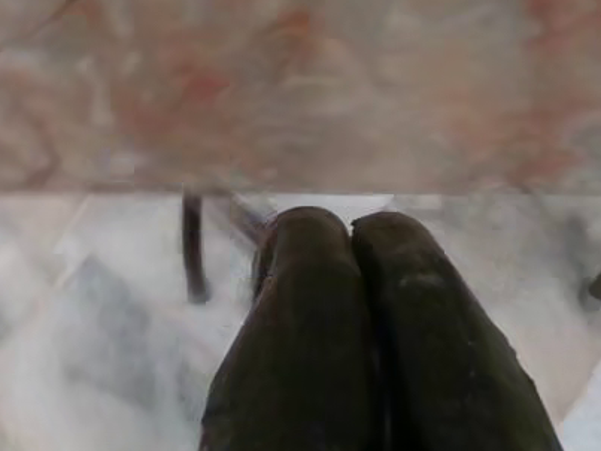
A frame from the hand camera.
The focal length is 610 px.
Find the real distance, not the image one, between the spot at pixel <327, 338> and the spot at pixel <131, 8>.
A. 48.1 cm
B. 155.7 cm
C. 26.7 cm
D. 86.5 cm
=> C
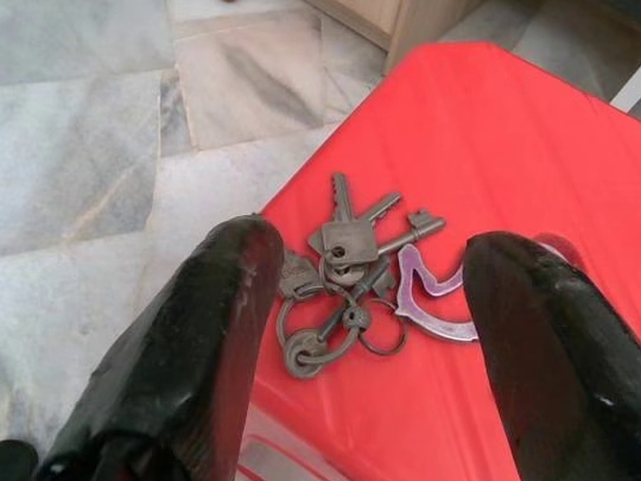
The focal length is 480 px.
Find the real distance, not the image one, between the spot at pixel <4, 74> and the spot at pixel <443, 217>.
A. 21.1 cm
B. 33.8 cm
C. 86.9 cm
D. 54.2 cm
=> C
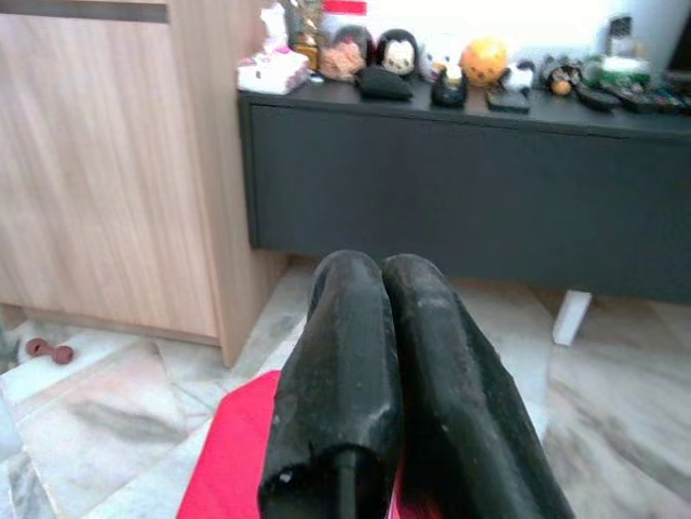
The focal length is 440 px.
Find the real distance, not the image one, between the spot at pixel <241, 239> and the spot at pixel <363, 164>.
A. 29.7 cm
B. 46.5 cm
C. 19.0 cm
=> A
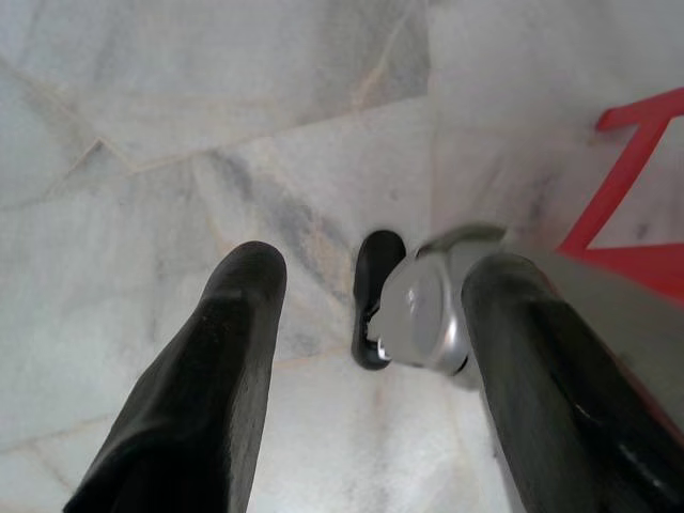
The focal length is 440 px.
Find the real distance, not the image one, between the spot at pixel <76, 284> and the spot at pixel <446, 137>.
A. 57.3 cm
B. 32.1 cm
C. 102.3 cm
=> A
